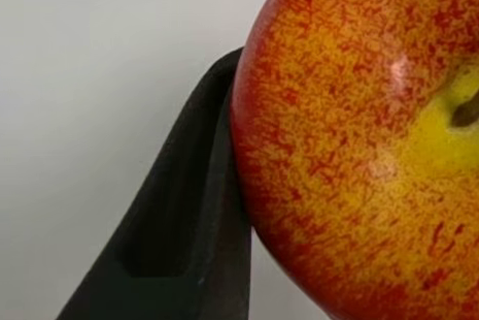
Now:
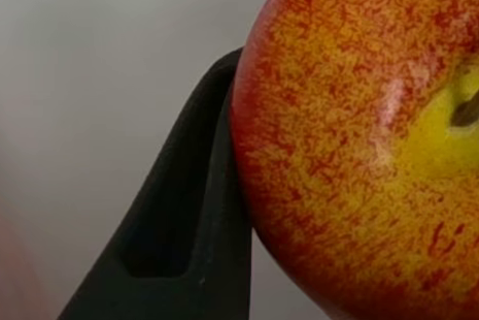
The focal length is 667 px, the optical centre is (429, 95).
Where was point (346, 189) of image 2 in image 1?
moved
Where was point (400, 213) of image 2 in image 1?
moved
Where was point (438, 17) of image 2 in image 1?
moved
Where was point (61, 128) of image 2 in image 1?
out of view
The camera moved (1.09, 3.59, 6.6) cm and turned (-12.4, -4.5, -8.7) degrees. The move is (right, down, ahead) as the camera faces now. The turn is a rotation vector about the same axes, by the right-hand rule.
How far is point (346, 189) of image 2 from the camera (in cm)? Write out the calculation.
Match in image 1: it moved, so can't triangulate
Estimated depth ~ 8.4 cm
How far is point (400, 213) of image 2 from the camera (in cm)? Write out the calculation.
Match in image 1: it moved, so can't triangulate
Estimated depth ~ 8.3 cm
